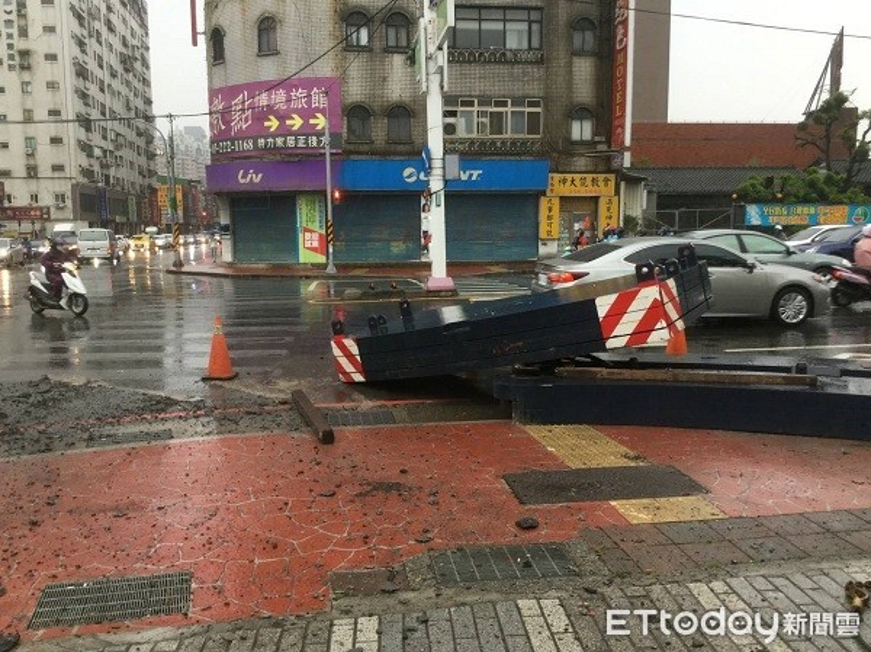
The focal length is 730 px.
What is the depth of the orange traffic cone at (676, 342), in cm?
921.1
